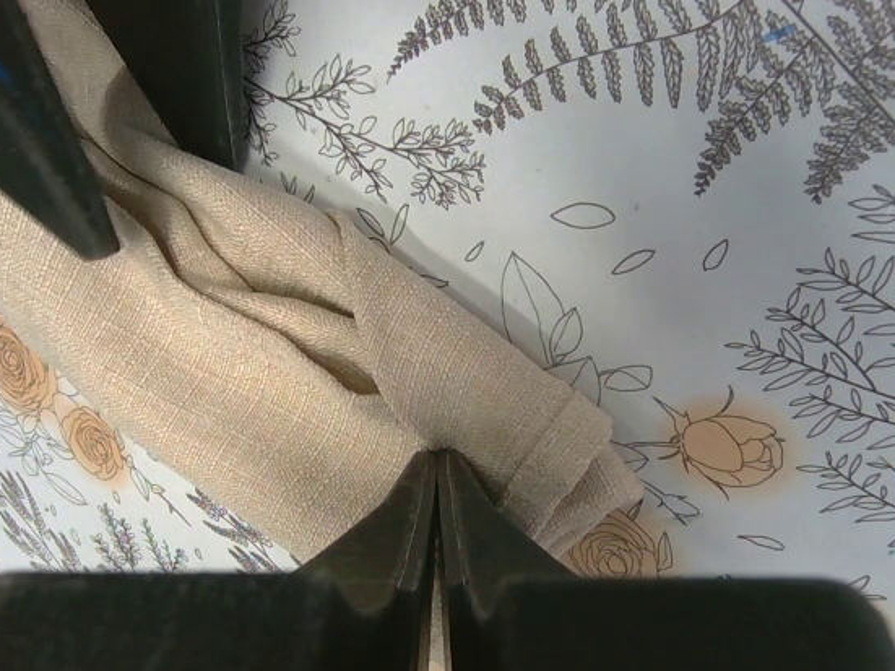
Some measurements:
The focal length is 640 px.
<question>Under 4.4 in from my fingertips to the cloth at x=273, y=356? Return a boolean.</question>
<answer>True</answer>
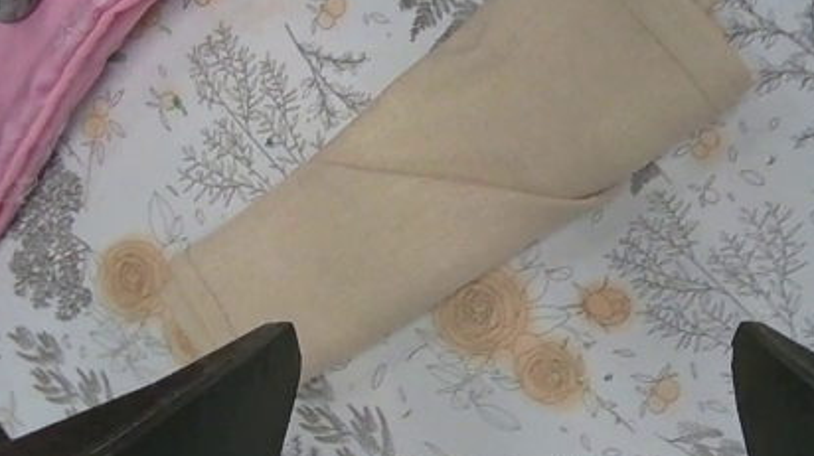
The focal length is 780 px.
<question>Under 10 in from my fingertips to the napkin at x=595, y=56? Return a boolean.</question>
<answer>True</answer>
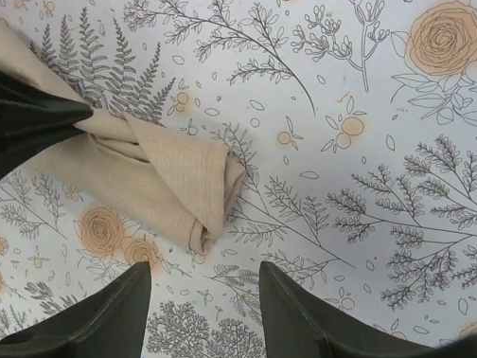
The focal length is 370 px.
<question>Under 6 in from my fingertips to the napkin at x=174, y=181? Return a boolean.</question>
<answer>True</answer>
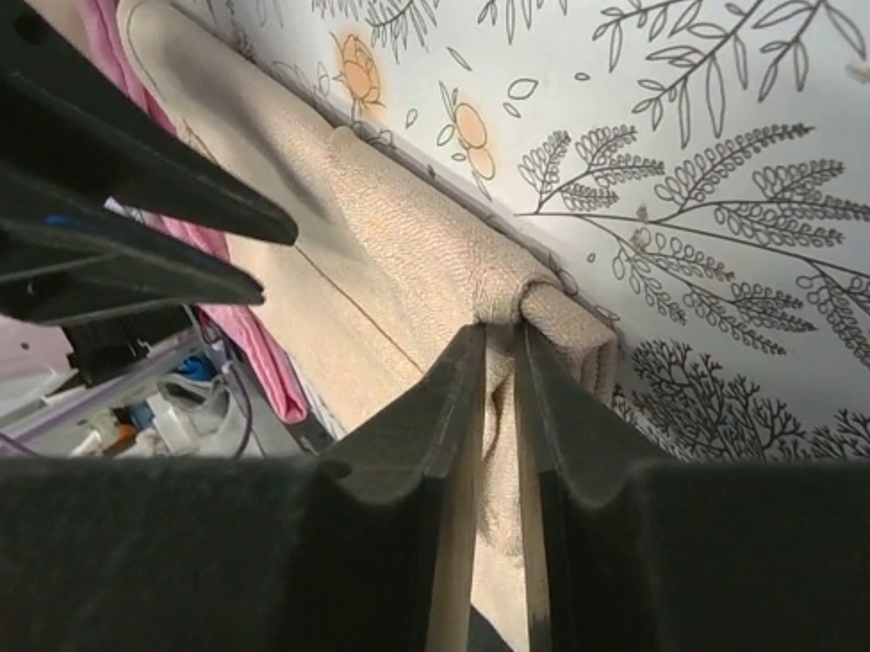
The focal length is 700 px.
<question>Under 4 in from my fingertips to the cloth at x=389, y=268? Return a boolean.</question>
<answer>True</answer>
